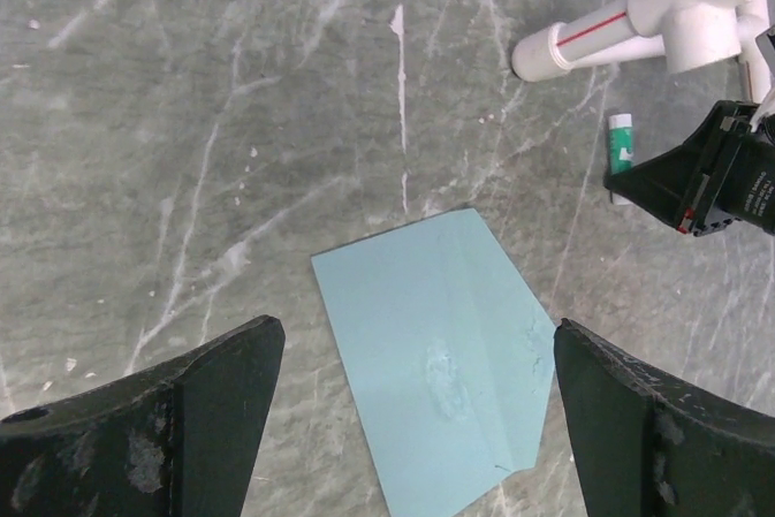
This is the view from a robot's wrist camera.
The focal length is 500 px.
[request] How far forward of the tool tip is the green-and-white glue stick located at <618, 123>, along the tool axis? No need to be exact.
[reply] around 31 cm
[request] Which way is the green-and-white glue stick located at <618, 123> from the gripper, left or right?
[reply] right
